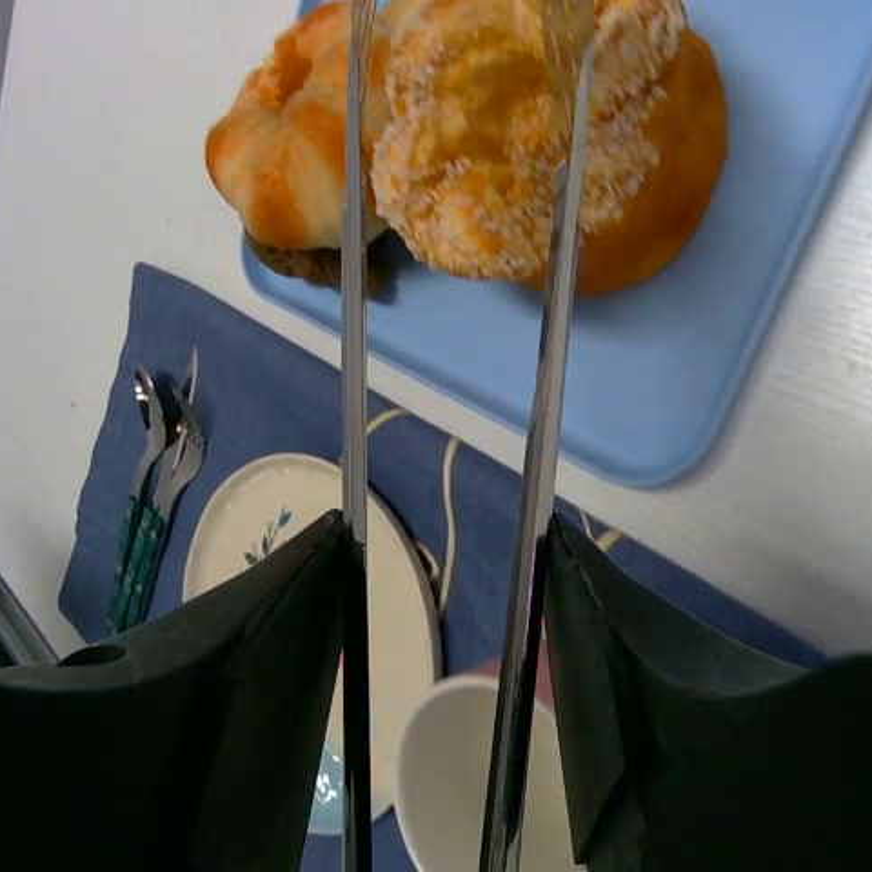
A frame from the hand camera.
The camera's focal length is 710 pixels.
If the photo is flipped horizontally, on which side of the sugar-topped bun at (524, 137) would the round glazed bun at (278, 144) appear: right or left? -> right
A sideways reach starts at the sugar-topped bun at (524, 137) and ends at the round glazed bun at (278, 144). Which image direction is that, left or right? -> left
